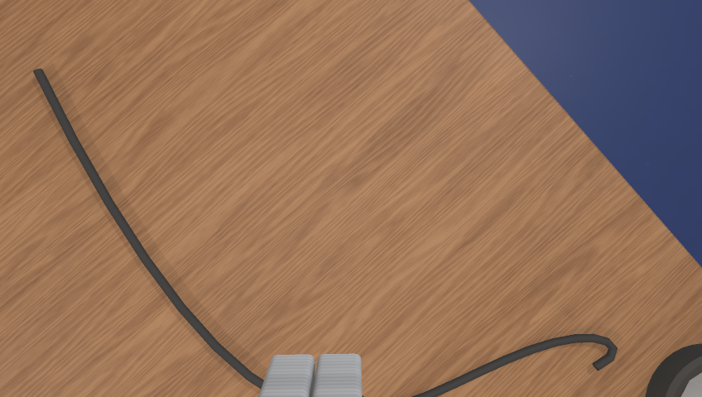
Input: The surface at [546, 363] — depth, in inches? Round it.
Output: around 12 inches
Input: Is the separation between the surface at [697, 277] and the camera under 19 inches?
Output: yes
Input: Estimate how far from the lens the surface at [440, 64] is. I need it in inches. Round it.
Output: around 12 inches
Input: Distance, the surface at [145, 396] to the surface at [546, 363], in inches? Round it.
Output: around 11 inches
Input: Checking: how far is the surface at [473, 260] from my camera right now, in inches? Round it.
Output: around 12 inches
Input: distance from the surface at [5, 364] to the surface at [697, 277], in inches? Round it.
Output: around 20 inches
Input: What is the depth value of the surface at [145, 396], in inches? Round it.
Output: around 12 inches
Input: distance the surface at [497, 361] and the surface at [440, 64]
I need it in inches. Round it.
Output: around 8 inches
